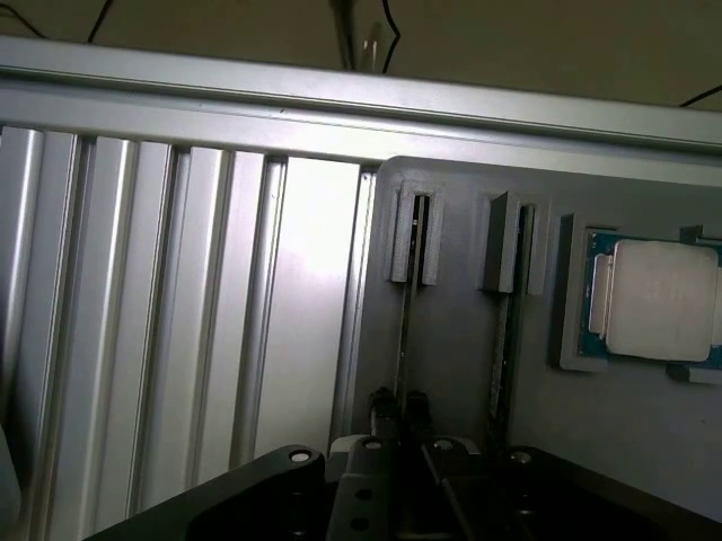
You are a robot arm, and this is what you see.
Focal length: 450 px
depth of the surface at (313,281)
About 0.182 m
depth of the surface at (46,498)
About 0.180 m
depth of the surface at (144,377)
About 0.182 m
depth of the surface at (149,99)
About 0.186 m
depth of the surface at (511,116)
About 0.180 m
depth of the surface at (688,301)
About 0.156 m
does the surface at (387,230) sit further than 0.09 m away from the lens
Yes
how far away is the surface at (313,281) from the surface at (688,301)
About 0.138 m
